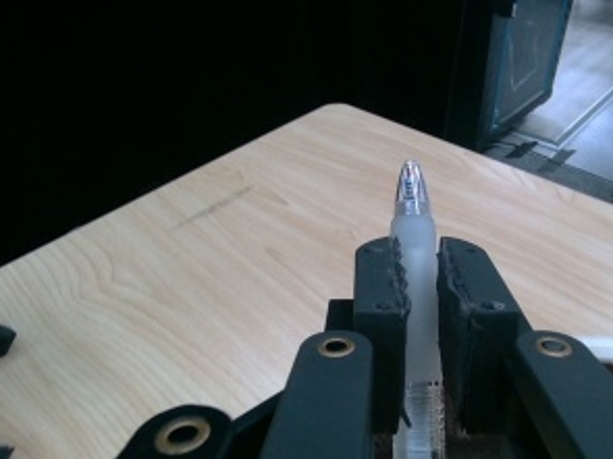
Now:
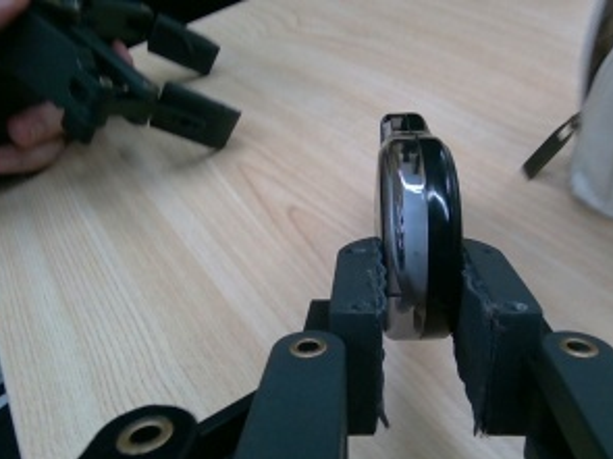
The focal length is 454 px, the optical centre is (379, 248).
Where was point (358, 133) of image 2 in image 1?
hidden
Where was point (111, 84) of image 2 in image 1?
moved
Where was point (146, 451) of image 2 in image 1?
on the gripper
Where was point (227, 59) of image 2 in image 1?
[30, 328]
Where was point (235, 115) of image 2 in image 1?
[8, 450]
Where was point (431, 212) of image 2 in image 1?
moved
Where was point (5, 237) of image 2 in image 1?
out of view
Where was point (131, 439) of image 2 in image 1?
on the gripper
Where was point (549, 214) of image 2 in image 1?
out of view
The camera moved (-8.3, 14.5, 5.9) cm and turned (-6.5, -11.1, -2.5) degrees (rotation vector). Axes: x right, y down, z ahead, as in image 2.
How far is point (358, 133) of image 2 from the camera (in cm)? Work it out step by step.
In image 1: hidden, so can't triangulate
Estimated depth ≈ 23.8 cm
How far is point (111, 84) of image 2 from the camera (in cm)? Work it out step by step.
In image 1: it moved, so can't triangulate
Estimated depth ≈ 19.4 cm
